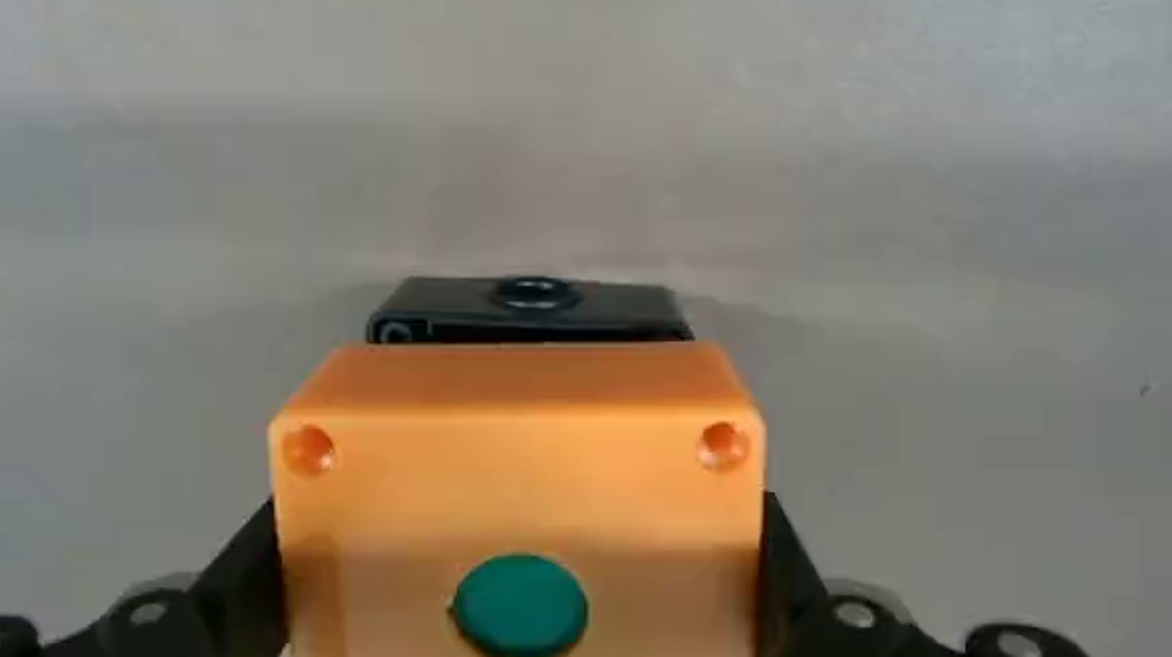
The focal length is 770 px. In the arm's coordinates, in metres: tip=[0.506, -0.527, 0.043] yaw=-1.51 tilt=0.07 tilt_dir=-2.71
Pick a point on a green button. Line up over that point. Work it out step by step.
Green button: at (519, 610)
Going straight down, the gripper lands at: (530, 506)
Error right in the image ≈ 0.000 m
Error up in the image ≈ 0.002 m
Image right, in the arm's axes = (cos(yaw), sin(yaw)) = (cos(-1.51), sin(-1.51)) = (0.061, -0.998)
Image up, in the arm's axes = (-sin(yaw), cos(yaw)) = (0.998, 0.061)
Move = error right * image right + error up * image up = 0.000 * (0.061, -0.998) + 0.002 * (0.998, 0.061) = (0.002, 0.000) m
Target = tip + move = (0.506, -0.527) + (0.002, 0.000) = (0.508, -0.527) m
Distance to move = sqrt(0.002^2 + 0.000^2) = 0.002 m
Lined up before the move (within 0.02 m)? 0.002 < 0.02, so yes
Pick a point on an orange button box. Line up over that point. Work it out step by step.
Orange button box: at (519, 465)
Going straight down, the gripper lands at: (530, 506)
Error right in the image ≈ 0.001 m
Error up in the image ≈ 0.026 m
Image right, in the arm's axes = (cos(yaw), sin(yaw)) = (cos(-1.51), sin(-1.51)) = (0.061, -0.998)
Image up, in the arm's axes = (-sin(yaw), cos(yaw)) = (0.998, 0.061)
Move = error right * image right + error up * image up = 0.001 * (0.061, -0.998) + 0.026 * (0.998, 0.061) = (0.026, 0.001) m
Target = tip + move = (0.506, -0.527) + (0.026, 0.001) = (0.532, -0.526) m
Distance to move = sqrt(0.026^2 + 0.001^2) = 0.026 m
Lined up before the move (within 0.02 m)? 0.026 >= 0.02, so no
